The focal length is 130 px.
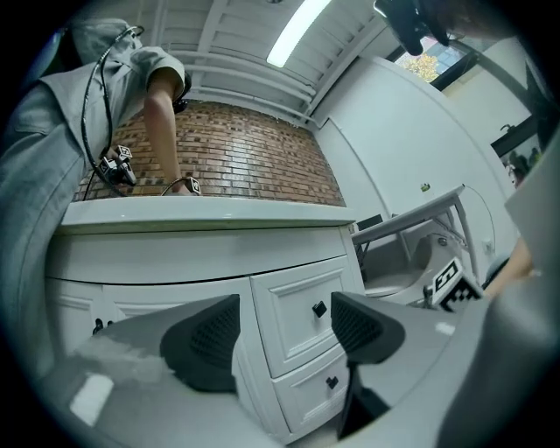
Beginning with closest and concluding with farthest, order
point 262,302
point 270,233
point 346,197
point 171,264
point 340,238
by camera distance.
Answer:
point 171,264, point 262,302, point 270,233, point 340,238, point 346,197

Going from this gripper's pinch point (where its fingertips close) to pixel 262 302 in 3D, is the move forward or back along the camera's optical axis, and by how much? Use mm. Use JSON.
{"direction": "forward", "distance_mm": 122}

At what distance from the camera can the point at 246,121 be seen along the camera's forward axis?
3.726ft

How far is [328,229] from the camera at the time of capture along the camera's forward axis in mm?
380

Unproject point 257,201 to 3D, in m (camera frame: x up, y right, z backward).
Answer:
(0.047, -0.048, -0.260)

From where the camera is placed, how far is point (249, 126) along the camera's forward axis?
3.696ft

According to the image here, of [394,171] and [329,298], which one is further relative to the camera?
[394,171]

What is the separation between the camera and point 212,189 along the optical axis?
29.56 inches

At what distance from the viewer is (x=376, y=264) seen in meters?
0.976

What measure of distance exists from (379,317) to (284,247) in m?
0.255

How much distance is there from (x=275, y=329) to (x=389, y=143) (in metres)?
1.602

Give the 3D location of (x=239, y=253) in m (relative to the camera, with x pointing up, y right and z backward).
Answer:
(-0.055, -0.083, -0.247)

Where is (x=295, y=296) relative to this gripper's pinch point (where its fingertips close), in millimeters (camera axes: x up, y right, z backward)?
(-103, 22, -160)

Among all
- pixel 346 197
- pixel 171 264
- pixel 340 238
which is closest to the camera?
pixel 171 264

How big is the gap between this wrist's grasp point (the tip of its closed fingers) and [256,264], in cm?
15.8

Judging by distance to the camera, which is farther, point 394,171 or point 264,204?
point 394,171

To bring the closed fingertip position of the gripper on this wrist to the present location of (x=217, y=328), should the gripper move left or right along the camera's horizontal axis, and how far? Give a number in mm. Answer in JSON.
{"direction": "left", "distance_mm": 43}

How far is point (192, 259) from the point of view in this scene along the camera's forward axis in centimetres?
20.6

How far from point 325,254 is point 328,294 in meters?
0.108

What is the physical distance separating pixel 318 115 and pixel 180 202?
7.366ft

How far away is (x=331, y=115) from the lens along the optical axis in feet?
4.676

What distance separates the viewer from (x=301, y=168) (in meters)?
1.237

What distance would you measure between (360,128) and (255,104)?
1.315 metres

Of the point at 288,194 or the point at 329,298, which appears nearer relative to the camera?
the point at 329,298

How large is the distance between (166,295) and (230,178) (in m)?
0.821

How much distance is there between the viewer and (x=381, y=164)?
3.377 feet

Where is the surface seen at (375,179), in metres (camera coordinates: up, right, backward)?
(0.447, 0.923, -1.101)
